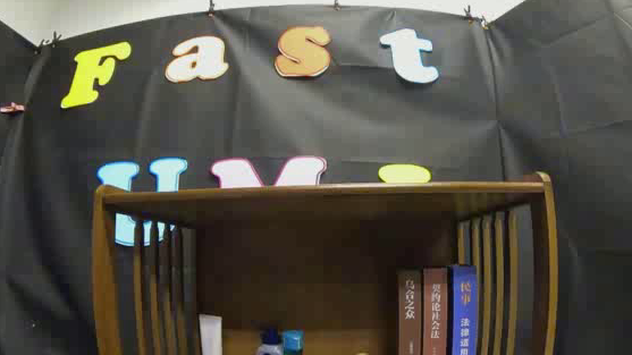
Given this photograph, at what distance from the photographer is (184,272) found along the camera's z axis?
0.692m

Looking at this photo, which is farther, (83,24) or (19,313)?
(83,24)

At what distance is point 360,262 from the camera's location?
0.717m

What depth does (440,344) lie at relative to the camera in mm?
502

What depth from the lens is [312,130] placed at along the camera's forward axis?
1.213m

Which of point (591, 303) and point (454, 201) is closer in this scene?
point (454, 201)

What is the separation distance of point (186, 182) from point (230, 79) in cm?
46.4

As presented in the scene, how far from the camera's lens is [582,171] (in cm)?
89.2

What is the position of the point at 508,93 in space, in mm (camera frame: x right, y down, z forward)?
(732, -399, 1267)

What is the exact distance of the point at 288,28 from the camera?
1403 mm

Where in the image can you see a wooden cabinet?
(322, 203)

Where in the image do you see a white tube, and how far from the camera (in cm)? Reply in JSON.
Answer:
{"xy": [211, 343], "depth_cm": 61.3}

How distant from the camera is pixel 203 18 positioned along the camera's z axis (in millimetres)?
1439

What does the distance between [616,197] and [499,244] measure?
0.578 m

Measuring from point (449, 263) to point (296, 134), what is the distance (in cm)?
70.6

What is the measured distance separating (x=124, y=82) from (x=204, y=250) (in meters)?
0.985

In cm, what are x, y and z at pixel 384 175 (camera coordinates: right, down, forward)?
(21.1, -1.2, 114.7)

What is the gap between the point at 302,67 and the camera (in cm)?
132.5

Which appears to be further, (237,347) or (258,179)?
(258,179)
